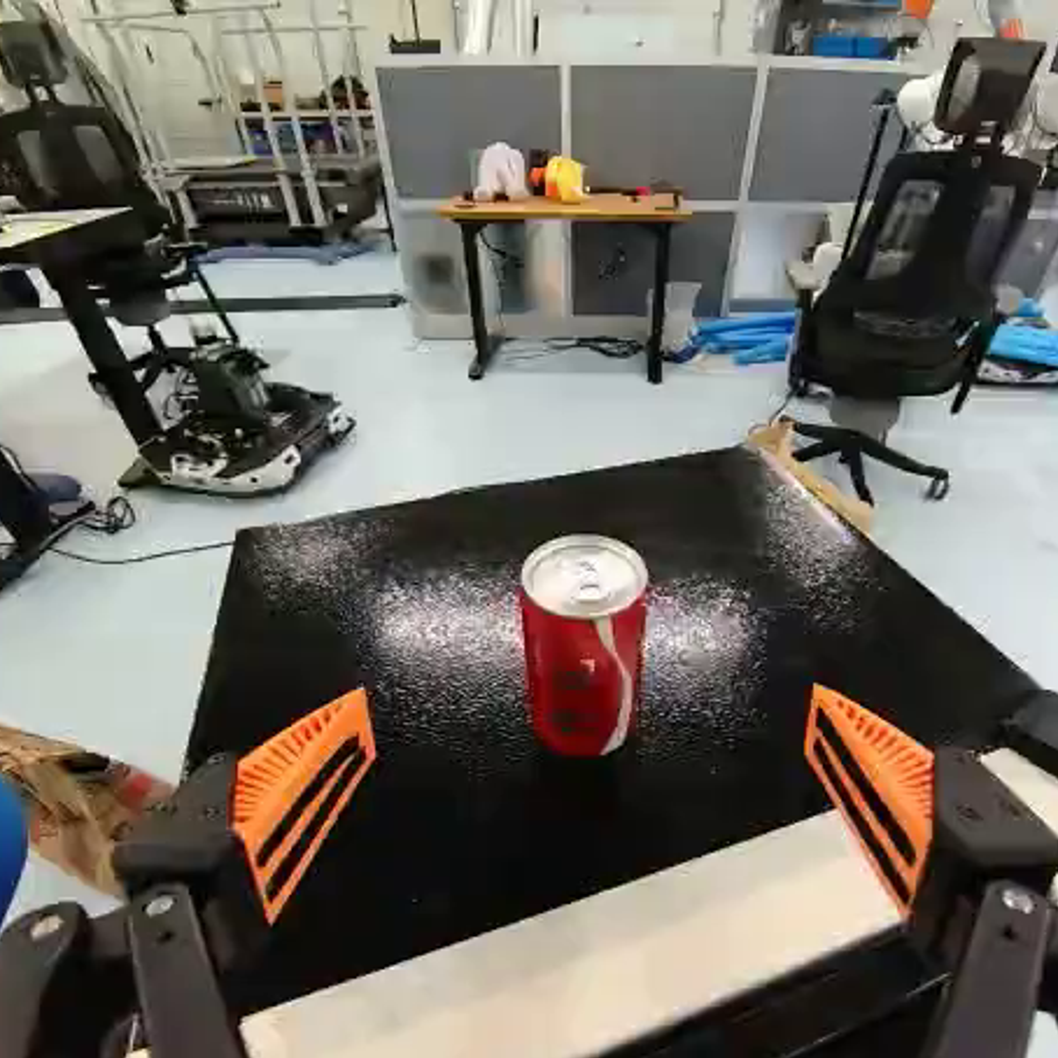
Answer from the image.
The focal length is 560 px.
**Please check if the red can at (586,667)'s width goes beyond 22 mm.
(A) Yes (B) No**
A

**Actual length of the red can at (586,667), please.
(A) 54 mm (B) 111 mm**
B

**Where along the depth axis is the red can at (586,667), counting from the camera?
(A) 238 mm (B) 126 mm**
A

